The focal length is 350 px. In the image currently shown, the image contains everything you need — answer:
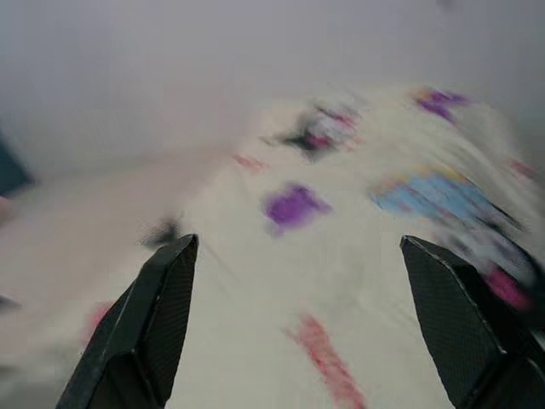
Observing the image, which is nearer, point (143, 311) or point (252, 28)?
point (143, 311)

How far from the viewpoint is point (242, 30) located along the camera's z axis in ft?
2.869

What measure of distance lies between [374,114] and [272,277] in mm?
499

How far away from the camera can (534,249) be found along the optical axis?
40.8 cm

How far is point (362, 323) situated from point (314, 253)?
0.119 m

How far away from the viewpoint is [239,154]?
2.738ft

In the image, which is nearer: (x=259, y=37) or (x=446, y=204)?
(x=446, y=204)

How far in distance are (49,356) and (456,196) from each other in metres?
0.619

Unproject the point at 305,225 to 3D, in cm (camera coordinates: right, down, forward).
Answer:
(4.8, 3.3, 48.5)

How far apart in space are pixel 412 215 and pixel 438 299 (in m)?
0.360

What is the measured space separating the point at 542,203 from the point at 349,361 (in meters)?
0.415

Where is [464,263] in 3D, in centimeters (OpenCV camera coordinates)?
(4.7, 1.5, 8.4)

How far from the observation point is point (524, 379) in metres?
0.063

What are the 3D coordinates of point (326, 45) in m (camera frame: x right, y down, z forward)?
(0.134, -0.376, 0.833)

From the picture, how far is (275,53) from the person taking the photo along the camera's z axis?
0.878 meters

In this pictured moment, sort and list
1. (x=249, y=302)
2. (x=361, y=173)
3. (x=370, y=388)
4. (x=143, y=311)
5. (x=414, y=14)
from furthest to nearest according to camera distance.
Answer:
(x=414, y=14) > (x=361, y=173) > (x=249, y=302) > (x=370, y=388) > (x=143, y=311)

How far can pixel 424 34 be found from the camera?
78.0 centimetres

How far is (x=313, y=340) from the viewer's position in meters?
0.328

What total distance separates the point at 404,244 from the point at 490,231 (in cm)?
35.9

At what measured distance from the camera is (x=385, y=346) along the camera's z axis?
0.302 metres

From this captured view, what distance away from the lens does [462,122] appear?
2.126ft

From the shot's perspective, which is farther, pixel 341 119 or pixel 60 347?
pixel 341 119

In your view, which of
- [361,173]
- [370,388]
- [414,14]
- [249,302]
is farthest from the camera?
[414,14]
